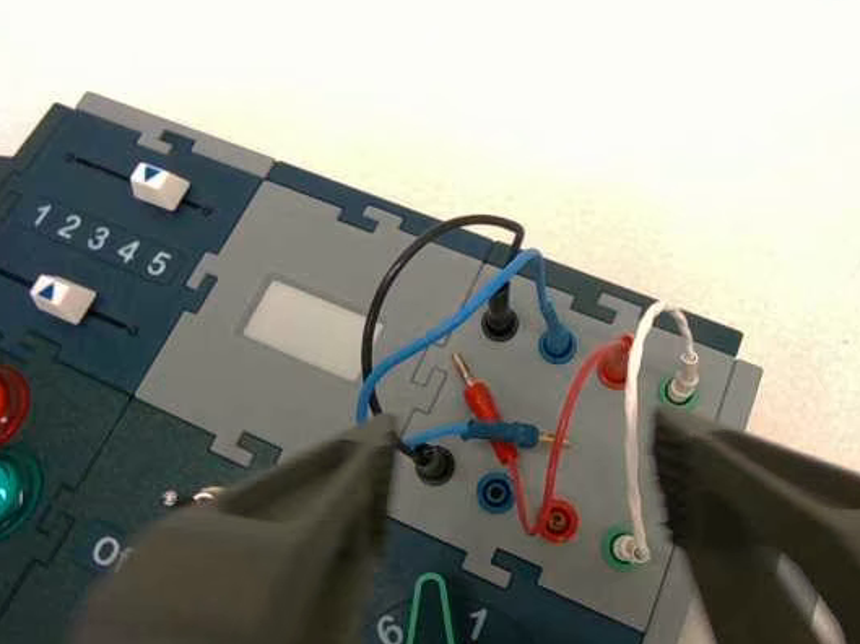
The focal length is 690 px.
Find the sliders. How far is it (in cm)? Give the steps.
Location: (160, 189)
Edge pixels: (130, 175), (182, 197)
Apparent span = sqrt((182 - 130)^2 + (197 - 175)^2) = 56 px
True span ≈ 2.1 cm
Depth = focal length * true span / apparent span = 690 * 2.1 / 56 = 25.9 cm
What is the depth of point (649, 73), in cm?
39.6
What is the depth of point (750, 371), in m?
0.246
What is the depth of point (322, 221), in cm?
27.6
